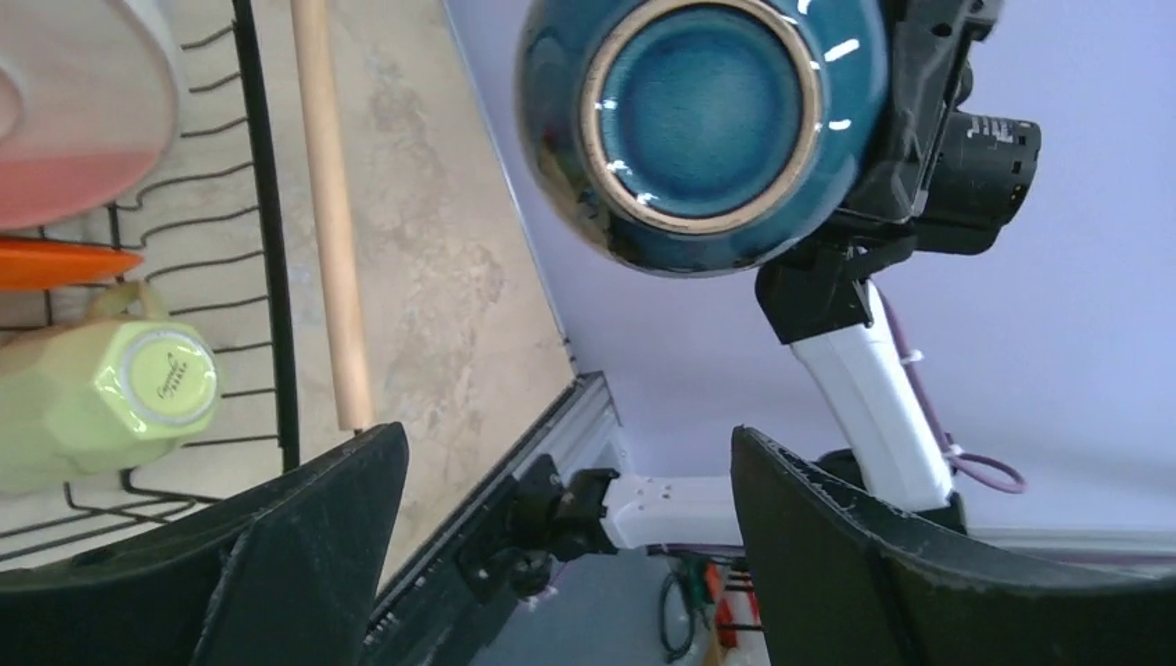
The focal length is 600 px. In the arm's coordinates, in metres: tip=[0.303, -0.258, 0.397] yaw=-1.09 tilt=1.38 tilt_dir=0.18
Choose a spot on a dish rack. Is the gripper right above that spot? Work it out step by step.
Dish rack: at (63, 521)
Where the gripper would land: (23, 508)
Gap right in the picture: about 0.020 m
Gap up in the picture: about -0.006 m
Picture right, in the arm's axes = (cos(yaw), sin(yaw)) = (cos(-1.09), sin(-1.09)) = (0.462, -0.887)
Picture up, in the arm's axes = (-sin(yaw), cos(yaw)) = (0.887, 0.462)
Move = gap right * picture right + gap up * picture up = 0.020 * (0.462, -0.887) + (-0.006) * (0.887, 0.462) = (0.004, -0.021) m
Goal = tip + move = (0.303, -0.258) + (0.004, -0.021) = (0.307, -0.279) m
Length of the move = sqrt(0.004^2 + (-0.021)^2) = 0.021 m
Lined up (within 0.02 m)? 0.021 >= 0.02, so no
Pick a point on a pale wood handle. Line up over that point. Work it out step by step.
Pale wood handle: at (332, 176)
Where the gripper would land: (23, 508)
Gap right in the picture: about 0.027 m
Gap up in the picture: about 0.165 m
Picture right, in the arm's axes = (cos(yaw), sin(yaw)) = (cos(-1.09), sin(-1.09)) = (0.462, -0.887)
Picture up, in the arm's axes = (-sin(yaw), cos(yaw)) = (0.887, 0.462)
Move = gap right * picture right + gap up * picture up = 0.027 * (0.462, -0.887) + 0.165 * (0.887, 0.462) = (0.159, 0.052) m
Goal = tip + move = (0.303, -0.258) + (0.159, 0.052) = (0.462, -0.206) m
Length of the move = sqrt(0.159^2 + 0.052^2) = 0.167 m
Lined up before the move (within 0.02 m)? 0.167 >= 0.02, so no
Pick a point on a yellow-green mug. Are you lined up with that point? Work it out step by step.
Yellow-green mug: at (108, 378)
Where the gripper would land: (23, 508)
Gap right in the picture: about -0.024 m, ignoring height (the point only appears right of the landing spot because of the viewpoint)
Gap up in the picture: about 0.047 m
Picture right, in the arm's axes = (cos(yaw), sin(yaw)) = (cos(-1.09), sin(-1.09)) = (0.462, -0.887)
Picture up, in the arm's axes = (-sin(yaw), cos(yaw)) = (0.887, 0.462)
Move = gap right * picture right + gap up * picture up = -0.024 * (0.462, -0.887) + 0.047 * (0.887, 0.462) = (0.031, 0.043) m
Goal = tip + move = (0.303, -0.258) + (0.031, 0.043) = (0.334, -0.215) m
Length of the move = sqrt(0.031^2 + 0.043^2) = 0.053 m
Lined up (within 0.02 m)? 0.053 >= 0.02, so no
